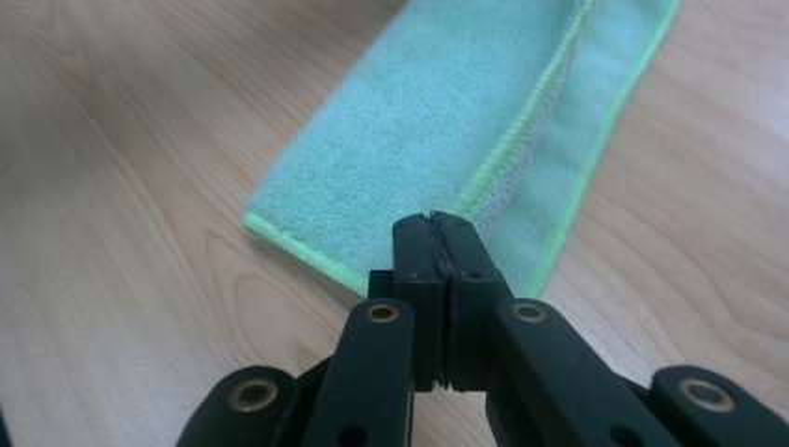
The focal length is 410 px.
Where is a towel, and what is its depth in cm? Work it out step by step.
Location: (462, 125)
Edge pixels: (355, 69), (588, 180)
Size in pixels = √((588 − 355)² + (180 − 69)²) = 258 px
True size ≈ 13.3 cm
Distance = focal length × true size / size in pixels = 410 × 13.3 / 258 = 21.1 cm
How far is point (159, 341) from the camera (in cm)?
16.2
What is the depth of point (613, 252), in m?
0.161
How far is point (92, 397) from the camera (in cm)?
15.5
